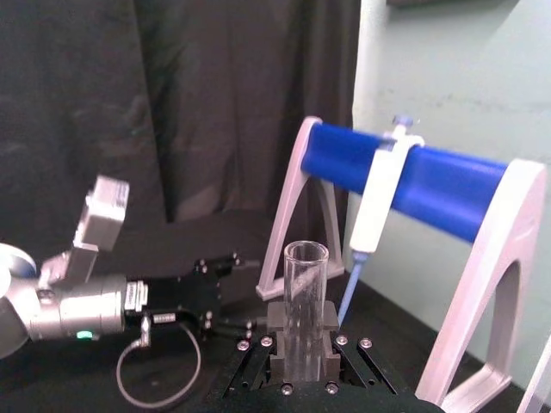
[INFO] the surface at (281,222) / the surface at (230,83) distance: 15 inches
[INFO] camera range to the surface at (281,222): 20 inches
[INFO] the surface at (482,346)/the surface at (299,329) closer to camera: the surface at (299,329)
